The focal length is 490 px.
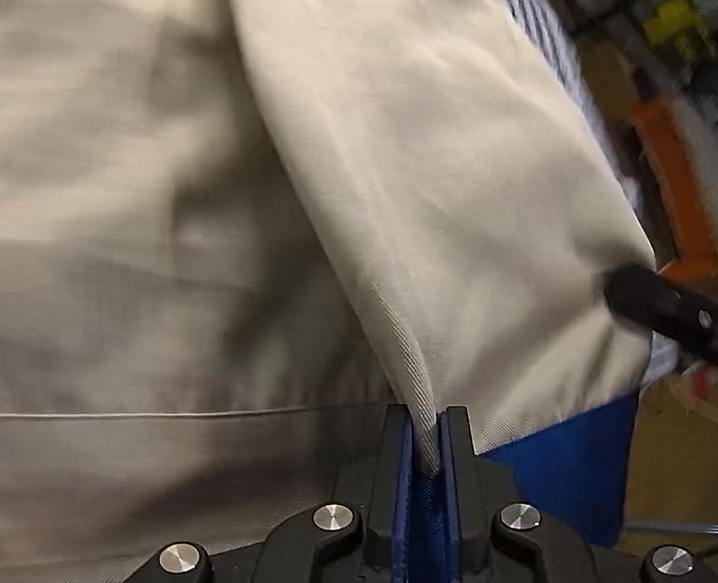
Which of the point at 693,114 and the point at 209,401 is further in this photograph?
the point at 693,114

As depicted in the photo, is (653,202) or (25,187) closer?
(25,187)

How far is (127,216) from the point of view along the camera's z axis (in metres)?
0.135

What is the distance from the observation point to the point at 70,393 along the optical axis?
11.5cm

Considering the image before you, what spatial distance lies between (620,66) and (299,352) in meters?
2.100

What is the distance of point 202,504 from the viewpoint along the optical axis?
13.1cm

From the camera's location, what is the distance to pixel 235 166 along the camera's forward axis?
0.160 meters

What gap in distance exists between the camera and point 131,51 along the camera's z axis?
5.78 inches

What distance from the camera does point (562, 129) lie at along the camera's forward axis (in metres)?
0.184

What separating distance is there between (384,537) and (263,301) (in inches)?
3.80

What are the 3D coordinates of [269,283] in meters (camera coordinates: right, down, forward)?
(-0.029, -0.003, 0.158)

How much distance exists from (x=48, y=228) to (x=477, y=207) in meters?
0.132

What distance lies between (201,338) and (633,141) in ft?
6.310

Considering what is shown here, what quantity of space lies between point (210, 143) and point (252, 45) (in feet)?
0.117

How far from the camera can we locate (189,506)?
128 millimetres

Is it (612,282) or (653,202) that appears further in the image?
(653,202)

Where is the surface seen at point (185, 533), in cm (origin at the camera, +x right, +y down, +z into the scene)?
(-5.2, 6.9, 12.5)

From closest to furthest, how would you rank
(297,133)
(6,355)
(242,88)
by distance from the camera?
(6,355), (297,133), (242,88)

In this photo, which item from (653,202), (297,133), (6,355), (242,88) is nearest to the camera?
(6,355)

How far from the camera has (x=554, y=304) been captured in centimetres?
16.2

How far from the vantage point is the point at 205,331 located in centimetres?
14.5

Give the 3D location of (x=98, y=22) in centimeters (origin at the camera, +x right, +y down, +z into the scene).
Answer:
(-9.6, -9.5, 14.0)

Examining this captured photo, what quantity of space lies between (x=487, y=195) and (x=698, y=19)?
2519 mm
